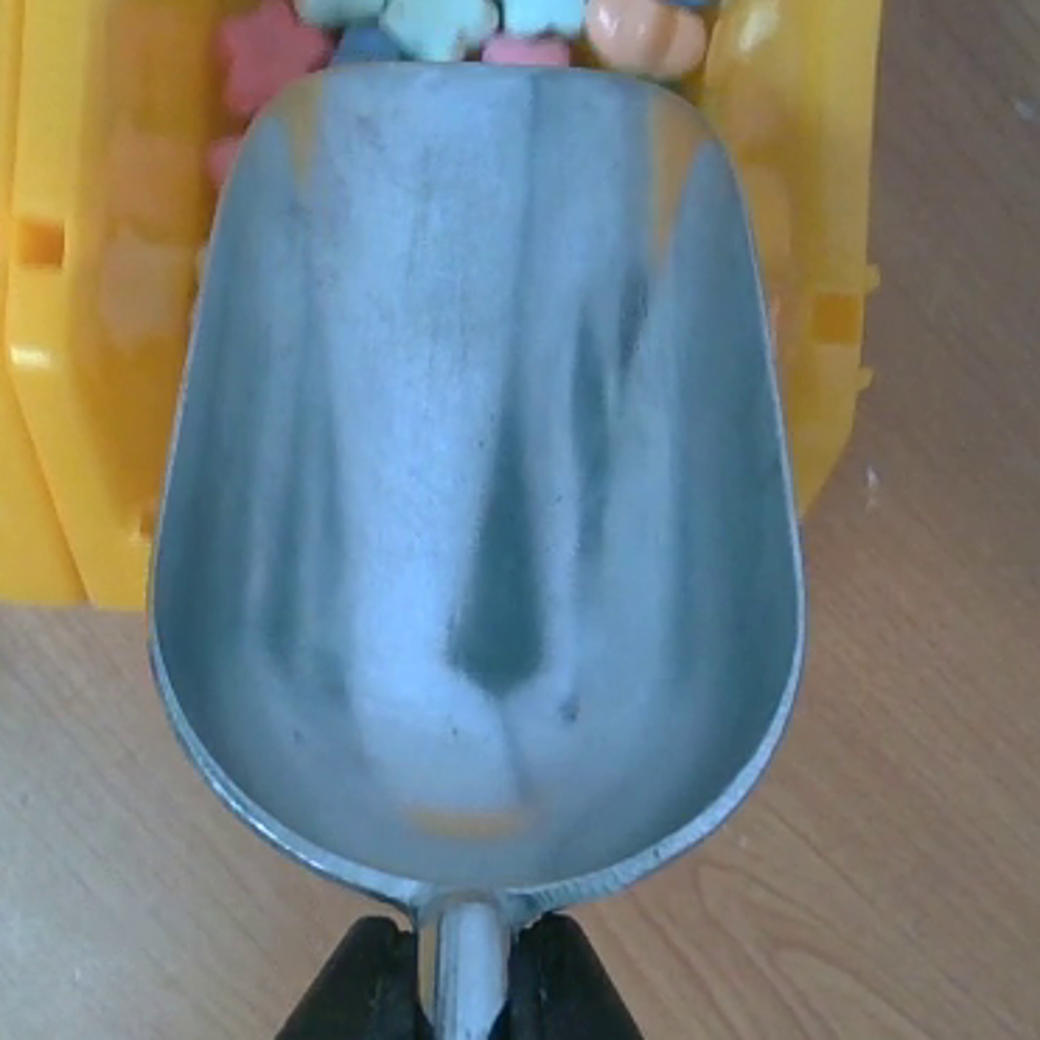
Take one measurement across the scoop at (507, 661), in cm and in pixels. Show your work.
Physical size ≈ 5.8 cm
Endpoints: (155, 661), (800, 661)
Size in the image = 800 - 155 = 645 px
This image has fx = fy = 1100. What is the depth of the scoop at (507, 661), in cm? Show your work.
Depth = focal length * physical size / size in the image = 1100 * 5.8 / 645 = 9.9 cm
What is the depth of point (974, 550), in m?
0.238
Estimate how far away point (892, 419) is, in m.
0.235
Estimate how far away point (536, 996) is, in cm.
7.6
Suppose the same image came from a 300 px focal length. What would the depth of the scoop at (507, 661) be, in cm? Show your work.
Depth = focal length * physical size / size in the image = 300 * 5.8 / 645 = 2.7 cm
